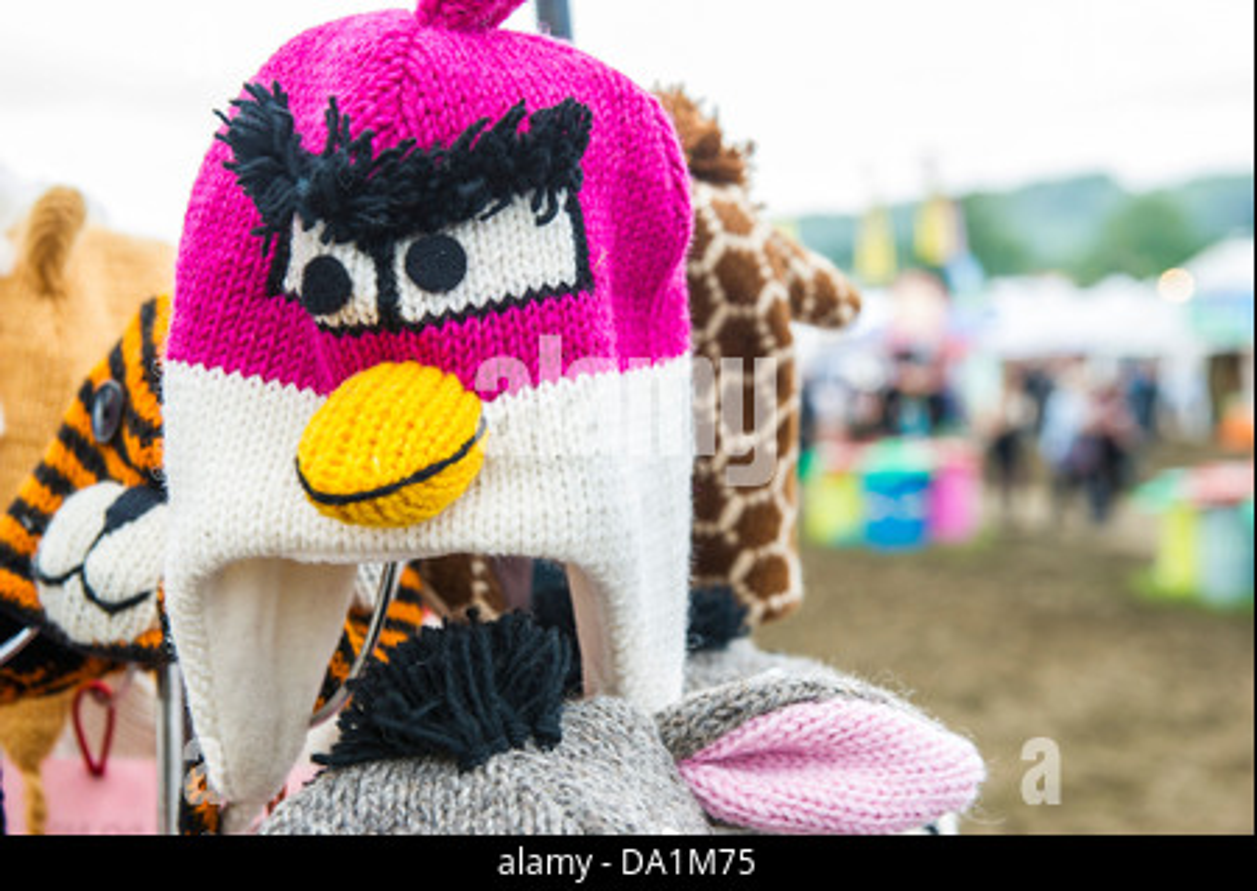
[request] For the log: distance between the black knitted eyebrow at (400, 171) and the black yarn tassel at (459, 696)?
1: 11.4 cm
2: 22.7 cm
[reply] 2
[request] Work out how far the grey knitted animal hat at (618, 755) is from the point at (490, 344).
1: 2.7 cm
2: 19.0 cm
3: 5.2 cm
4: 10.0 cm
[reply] 2
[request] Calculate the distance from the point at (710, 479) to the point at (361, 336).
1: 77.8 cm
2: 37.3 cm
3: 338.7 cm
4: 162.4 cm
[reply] 2
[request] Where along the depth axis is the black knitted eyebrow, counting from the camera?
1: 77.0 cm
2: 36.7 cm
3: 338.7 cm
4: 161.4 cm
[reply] 1
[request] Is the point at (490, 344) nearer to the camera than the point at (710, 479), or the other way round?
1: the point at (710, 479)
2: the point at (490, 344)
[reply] 2
